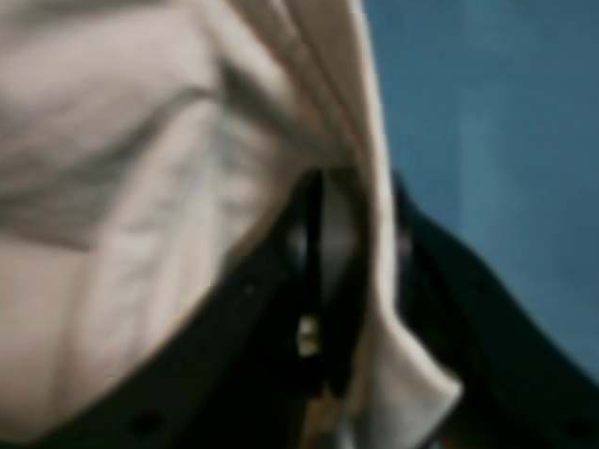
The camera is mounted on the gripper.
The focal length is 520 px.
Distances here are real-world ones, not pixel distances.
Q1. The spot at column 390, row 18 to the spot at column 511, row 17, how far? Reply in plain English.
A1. A string stretched from the spot at column 390, row 18 to the spot at column 511, row 17 would measure 1.1 inches.

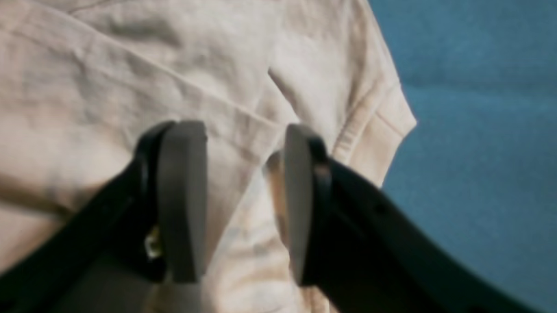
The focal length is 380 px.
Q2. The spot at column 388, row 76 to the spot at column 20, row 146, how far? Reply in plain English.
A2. A string stretched from the spot at column 388, row 76 to the spot at column 20, row 146 would measure 6.2 inches.

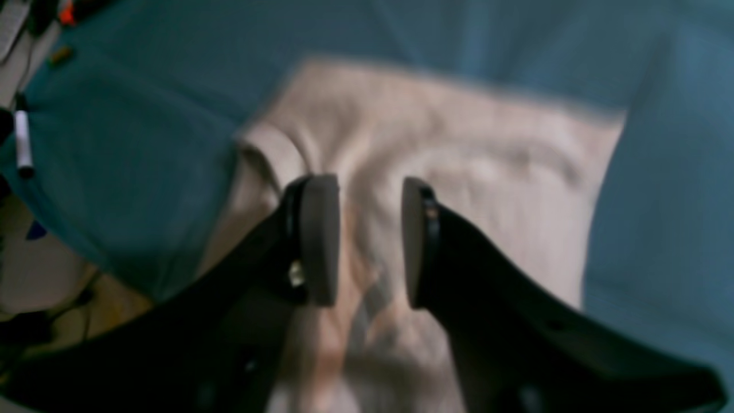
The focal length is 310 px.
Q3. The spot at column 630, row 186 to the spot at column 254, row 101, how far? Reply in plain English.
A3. A string stretched from the spot at column 630, row 186 to the spot at column 254, row 101 would measure 9.6 inches.

